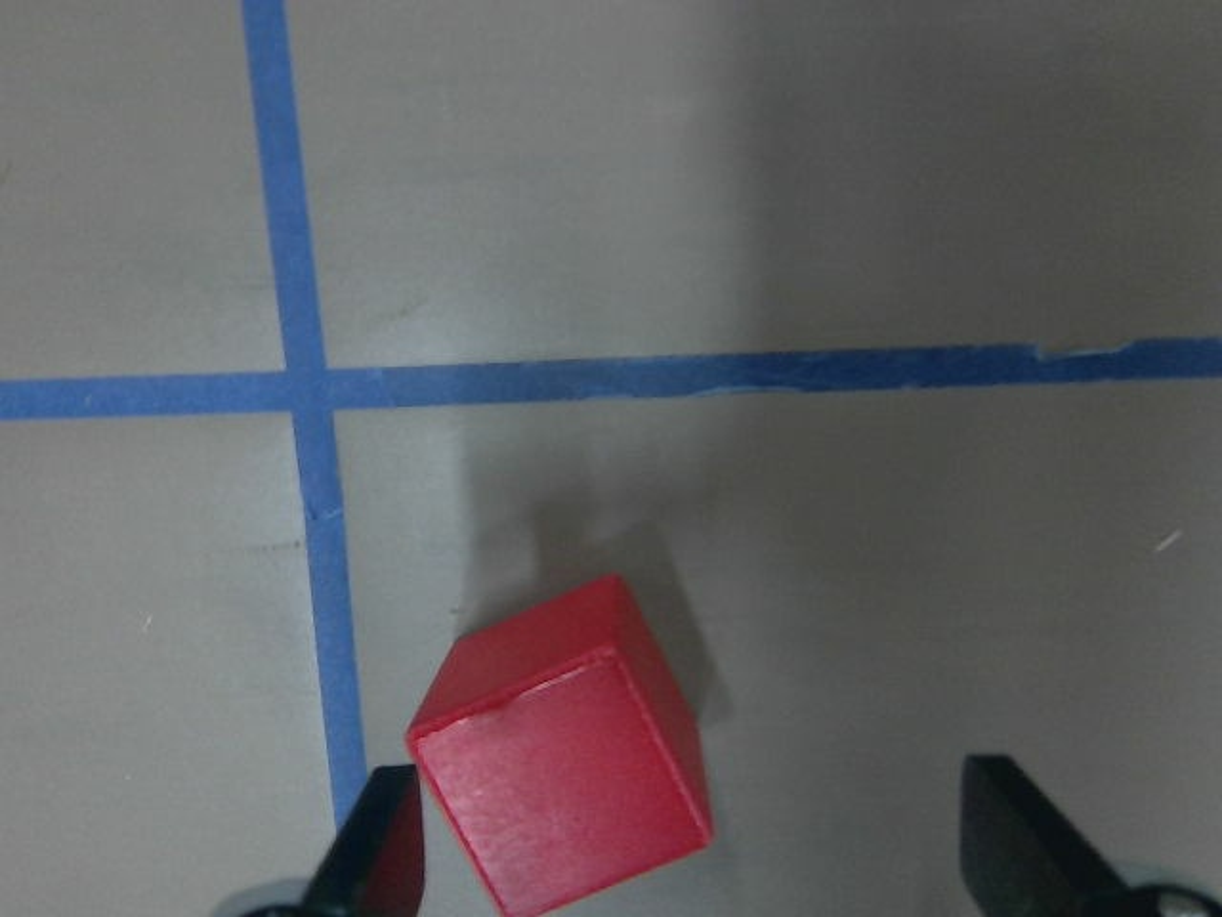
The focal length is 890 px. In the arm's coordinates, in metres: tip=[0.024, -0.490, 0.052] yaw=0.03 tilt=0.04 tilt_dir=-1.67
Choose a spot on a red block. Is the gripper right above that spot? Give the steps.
Red block: at (554, 740)
Where the gripper would land: (676, 716)
Offset right in the image ≈ -0.025 m
Offset up in the image ≈ 0.000 m
Image right, in the arm's axes = (cos(yaw), sin(yaw)) = (cos(0.03), sin(0.03)) = (1.000, 0.030)
Image up, in the arm's axes = (-sin(yaw), cos(yaw)) = (-0.030, 1.000)
Move = offset right * image right + offset up * image up = -0.025 * (1.000, 0.030) + 0.000 * (-0.030, 1.000) = (-0.025, -0.001) m
Goal = tip + move = (0.024, -0.490) + (-0.025, -0.001) = (-0.001, -0.491) m
Length of the move = sqrt((-0.025)^2 + (-0.001)^2) = 0.025 m
Lined up (within 0.02 m)? 0.025 >= 0.02, so no
